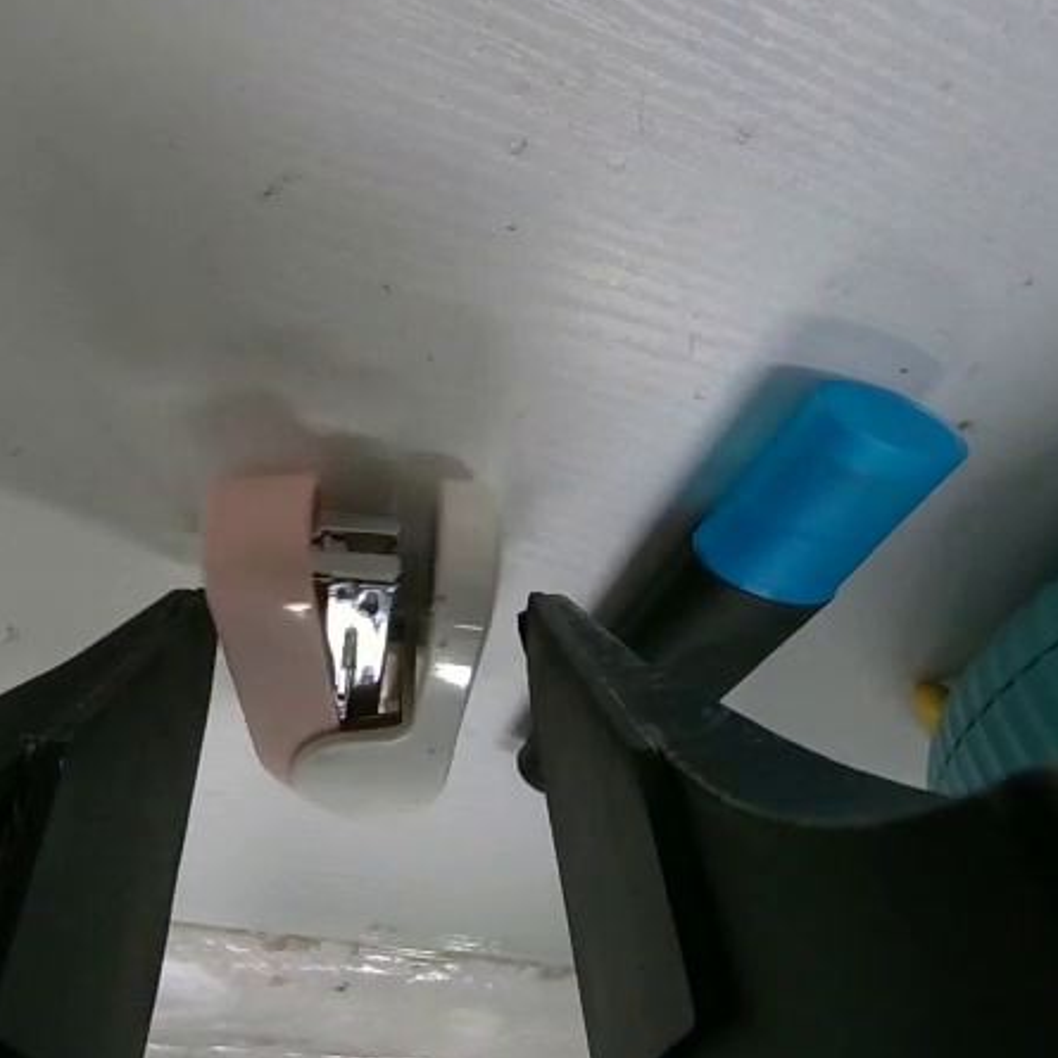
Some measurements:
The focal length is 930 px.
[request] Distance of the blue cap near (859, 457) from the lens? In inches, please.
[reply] 5.0 in.
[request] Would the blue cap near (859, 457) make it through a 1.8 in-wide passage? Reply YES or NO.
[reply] YES.
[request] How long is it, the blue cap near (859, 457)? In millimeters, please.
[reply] 36 mm.
